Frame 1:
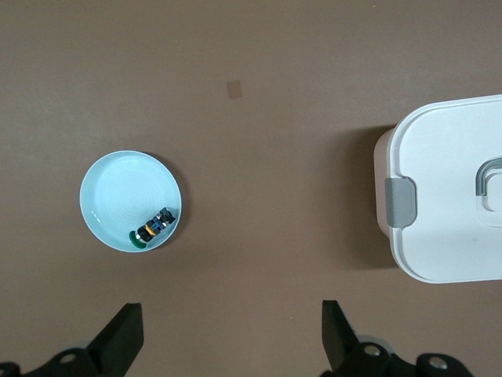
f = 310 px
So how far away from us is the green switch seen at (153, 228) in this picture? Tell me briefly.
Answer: Close to 53 centimetres.
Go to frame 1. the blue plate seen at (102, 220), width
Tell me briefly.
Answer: 19 centimetres
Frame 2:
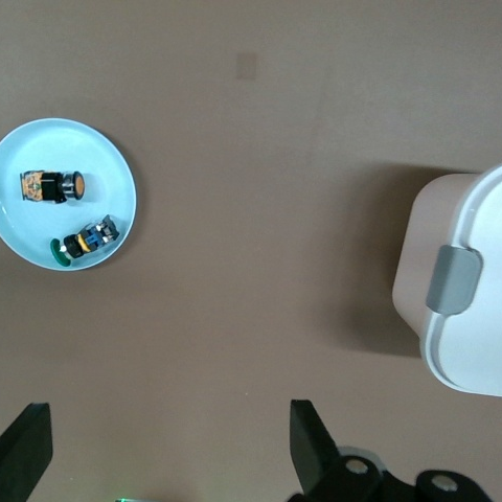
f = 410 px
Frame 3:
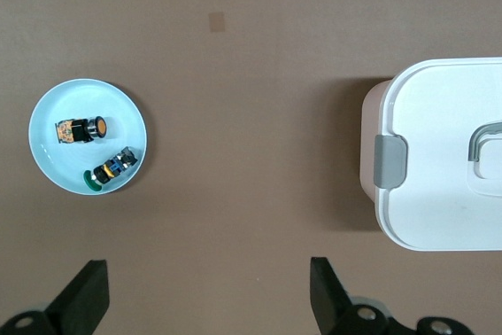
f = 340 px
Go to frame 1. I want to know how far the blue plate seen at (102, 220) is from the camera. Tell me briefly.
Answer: Roughly 56 centimetres from the viewpoint.
